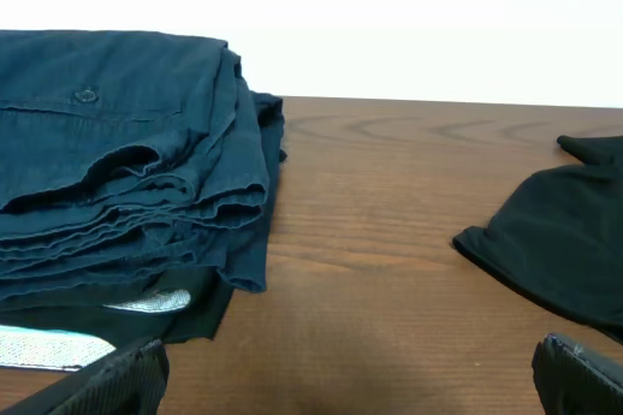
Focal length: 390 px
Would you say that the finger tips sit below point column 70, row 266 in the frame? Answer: Yes
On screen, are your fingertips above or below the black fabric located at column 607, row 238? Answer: Below
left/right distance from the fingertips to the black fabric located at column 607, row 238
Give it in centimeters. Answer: Right: 23.0 centimeters
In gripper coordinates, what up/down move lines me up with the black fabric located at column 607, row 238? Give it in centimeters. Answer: Down: 9.9 centimeters
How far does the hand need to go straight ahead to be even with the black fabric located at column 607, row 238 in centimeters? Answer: 23.6 centimeters
